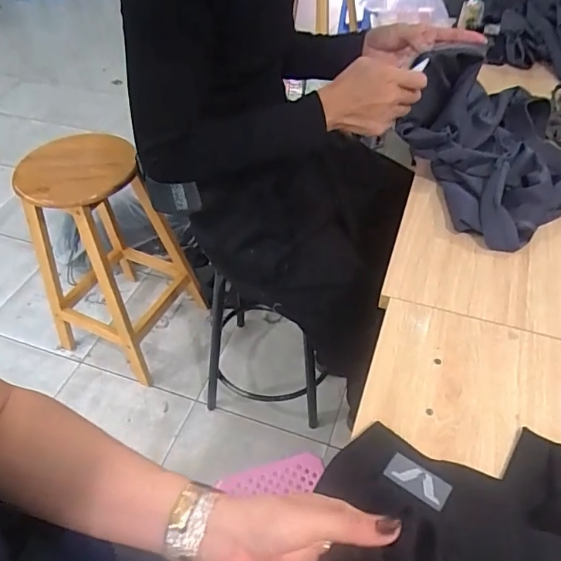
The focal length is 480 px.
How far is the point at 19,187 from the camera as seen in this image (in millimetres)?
1046

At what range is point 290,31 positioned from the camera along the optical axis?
2.975 ft

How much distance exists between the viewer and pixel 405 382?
54.4 cm

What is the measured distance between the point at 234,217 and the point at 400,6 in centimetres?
126.6

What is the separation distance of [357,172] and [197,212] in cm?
35.3

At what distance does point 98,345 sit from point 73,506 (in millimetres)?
1210

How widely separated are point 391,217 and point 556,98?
1.338ft

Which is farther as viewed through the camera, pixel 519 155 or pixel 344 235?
pixel 344 235

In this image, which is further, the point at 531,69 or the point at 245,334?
the point at 245,334

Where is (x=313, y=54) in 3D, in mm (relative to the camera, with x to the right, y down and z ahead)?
(66, -449, 941)

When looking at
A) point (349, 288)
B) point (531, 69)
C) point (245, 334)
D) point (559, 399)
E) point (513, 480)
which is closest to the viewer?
point (513, 480)

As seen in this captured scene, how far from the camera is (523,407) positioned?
1.673 feet

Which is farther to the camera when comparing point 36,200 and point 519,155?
point 36,200

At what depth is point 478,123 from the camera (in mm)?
791

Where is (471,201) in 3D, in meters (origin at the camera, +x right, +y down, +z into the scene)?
(0.277, -0.116, 0.693)

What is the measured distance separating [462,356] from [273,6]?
2.292 ft

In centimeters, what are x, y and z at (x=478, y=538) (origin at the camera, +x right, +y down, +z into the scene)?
(16.2, 21.1, 39.9)

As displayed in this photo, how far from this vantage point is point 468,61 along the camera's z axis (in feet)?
2.355

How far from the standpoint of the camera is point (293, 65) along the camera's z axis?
1.011 meters

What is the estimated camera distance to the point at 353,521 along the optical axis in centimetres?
32.1

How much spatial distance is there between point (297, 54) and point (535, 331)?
713mm

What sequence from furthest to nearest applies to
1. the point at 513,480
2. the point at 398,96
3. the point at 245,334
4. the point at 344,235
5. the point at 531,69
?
1. the point at 245,334
2. the point at 531,69
3. the point at 344,235
4. the point at 398,96
5. the point at 513,480

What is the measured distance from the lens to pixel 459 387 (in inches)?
21.10
